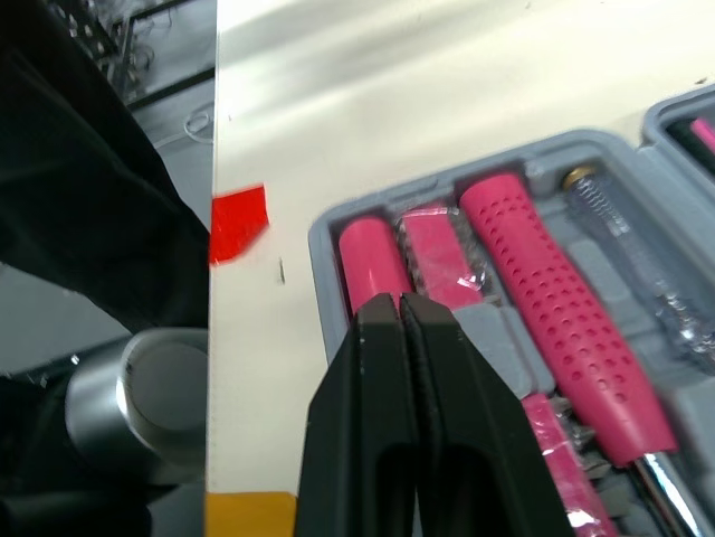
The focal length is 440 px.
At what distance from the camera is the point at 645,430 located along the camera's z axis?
9.8cm

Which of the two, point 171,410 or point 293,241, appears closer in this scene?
point 293,241

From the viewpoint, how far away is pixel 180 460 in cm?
24.7

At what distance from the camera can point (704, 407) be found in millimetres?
103

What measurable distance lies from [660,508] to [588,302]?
2.01 inches

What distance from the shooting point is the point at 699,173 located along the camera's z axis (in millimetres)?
133

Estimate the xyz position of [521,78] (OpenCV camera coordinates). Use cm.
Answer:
(7.8, -9.0, 20.6)

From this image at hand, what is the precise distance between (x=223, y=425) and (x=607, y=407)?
0.382ft

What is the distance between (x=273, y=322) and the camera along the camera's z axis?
0.541 feet

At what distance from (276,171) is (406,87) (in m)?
0.081

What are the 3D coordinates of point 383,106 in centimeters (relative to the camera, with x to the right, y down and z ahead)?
(1.3, -8.2, 22.2)

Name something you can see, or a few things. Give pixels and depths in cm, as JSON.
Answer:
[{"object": "pink handles", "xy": [526, 291], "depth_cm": 12.8}]

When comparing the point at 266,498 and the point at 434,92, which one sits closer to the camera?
the point at 266,498

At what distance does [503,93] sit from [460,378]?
17.7cm

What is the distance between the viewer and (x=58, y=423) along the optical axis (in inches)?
9.50

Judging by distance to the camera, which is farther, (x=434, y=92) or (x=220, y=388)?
(x=434, y=92)

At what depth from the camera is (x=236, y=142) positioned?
243mm

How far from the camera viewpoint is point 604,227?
0.453 ft
